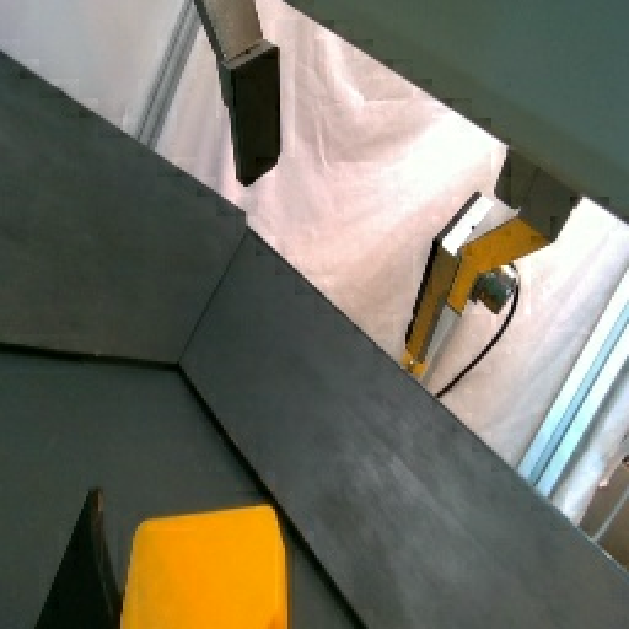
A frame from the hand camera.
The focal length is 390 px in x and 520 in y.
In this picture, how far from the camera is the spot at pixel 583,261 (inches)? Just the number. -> 18.9
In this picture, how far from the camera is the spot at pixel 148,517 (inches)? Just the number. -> 11.5
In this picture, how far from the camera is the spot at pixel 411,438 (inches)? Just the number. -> 16.7
